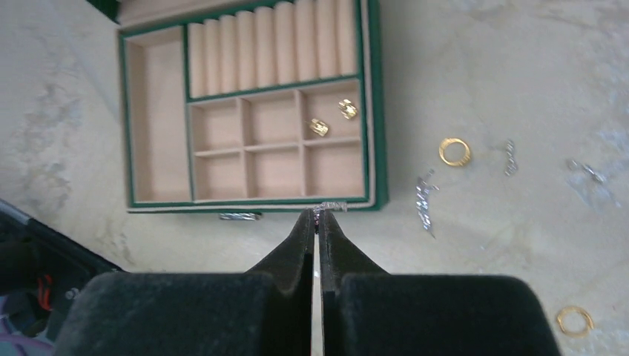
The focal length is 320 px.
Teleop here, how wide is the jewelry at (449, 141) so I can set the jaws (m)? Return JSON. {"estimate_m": 0.024}
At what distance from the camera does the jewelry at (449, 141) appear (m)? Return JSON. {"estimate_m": 0.259}
